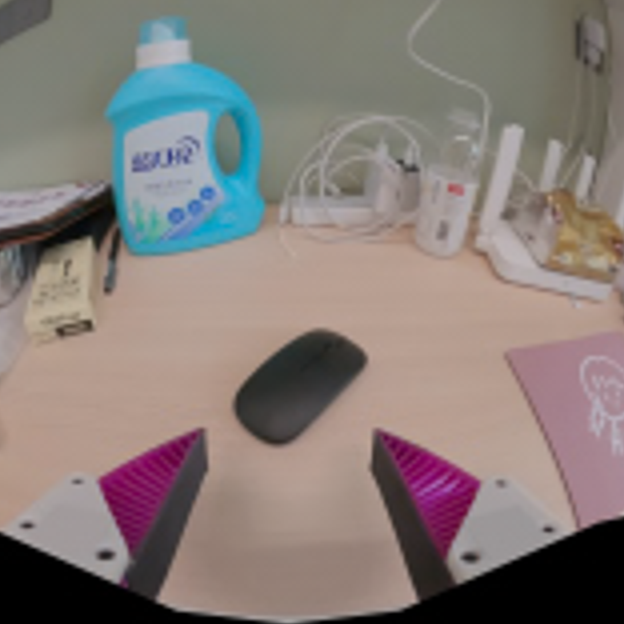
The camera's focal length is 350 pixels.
what depth is the surface at (178, 174) at
(A) 472mm
(B) 332mm
(C) 233mm
B
Tell me how far into the scene the surface at (130, 446) sits, measured from the camera.
(A) 148mm
(B) 296mm
(C) 209mm
C
Which one is farther, camera-wise: the surface at (418, 94) or the surface at (454, 118)?
(A) the surface at (418, 94)
(B) the surface at (454, 118)
A
What depth would a depth sensor at the camera report for the surface at (322, 370)?
(A) 1160mm
(B) 540mm
(C) 117mm
(D) 252mm
D
